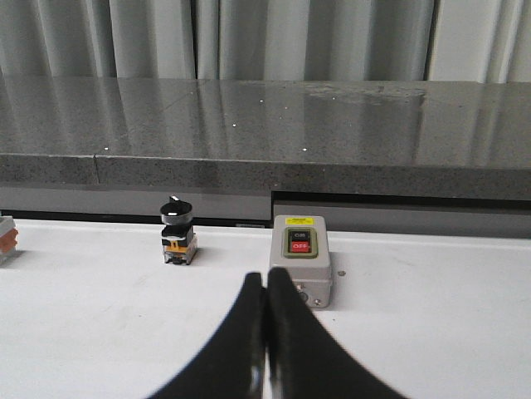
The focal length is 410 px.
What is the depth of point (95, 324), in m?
0.376
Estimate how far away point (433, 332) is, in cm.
36.5
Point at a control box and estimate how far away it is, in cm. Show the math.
Location: (299, 244)
Edges: (270, 261), (329, 261)
Size in pixels = 329 - 270 = 59 px
Actual size ≈ 5.6 cm
Distance from the camera = focal length · actual size / size in pixels = 410 · 5.6 / 59 = 38.9 cm
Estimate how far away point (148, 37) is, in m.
1.084
